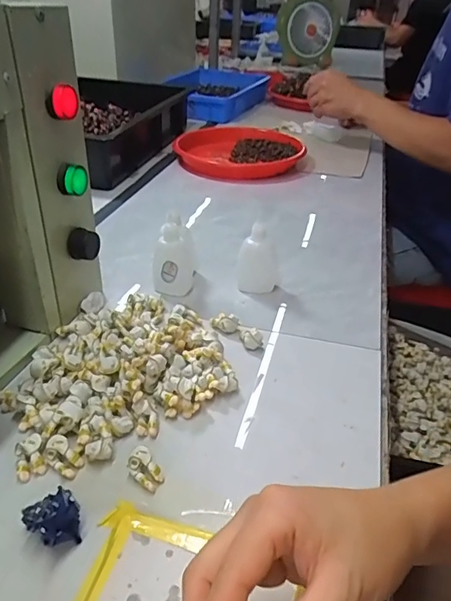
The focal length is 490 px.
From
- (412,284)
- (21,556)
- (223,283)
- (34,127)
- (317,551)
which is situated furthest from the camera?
(412,284)

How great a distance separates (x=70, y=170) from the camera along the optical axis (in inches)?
17.31

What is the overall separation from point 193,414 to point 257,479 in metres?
0.07

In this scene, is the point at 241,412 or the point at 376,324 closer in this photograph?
the point at 241,412

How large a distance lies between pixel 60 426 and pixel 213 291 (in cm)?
25.0

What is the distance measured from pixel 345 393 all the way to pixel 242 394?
0.09 m

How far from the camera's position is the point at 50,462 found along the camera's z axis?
35.0cm

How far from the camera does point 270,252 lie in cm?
53.5

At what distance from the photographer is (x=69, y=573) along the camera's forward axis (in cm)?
29.5

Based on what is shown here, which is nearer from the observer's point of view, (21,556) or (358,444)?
(21,556)

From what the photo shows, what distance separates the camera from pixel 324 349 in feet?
1.58

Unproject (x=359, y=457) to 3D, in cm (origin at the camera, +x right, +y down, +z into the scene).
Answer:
(10.3, 12.1, 37.1)

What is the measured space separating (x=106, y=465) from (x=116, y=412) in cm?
4.2

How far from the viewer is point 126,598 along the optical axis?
27.7 cm

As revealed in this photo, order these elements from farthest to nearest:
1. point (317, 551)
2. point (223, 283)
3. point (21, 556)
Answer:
point (223, 283), point (21, 556), point (317, 551)

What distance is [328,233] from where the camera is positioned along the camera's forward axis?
696mm

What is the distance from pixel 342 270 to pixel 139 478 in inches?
14.67

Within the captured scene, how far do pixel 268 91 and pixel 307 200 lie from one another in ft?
2.65

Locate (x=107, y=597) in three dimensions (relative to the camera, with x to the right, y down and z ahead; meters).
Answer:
(-0.068, 0.170, 0.280)

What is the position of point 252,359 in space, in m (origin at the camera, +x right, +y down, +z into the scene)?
(0.026, 0.056, 0.466)

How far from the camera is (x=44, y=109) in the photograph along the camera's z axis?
404 mm

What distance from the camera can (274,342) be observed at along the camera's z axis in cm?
48.9

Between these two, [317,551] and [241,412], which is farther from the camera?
[241,412]
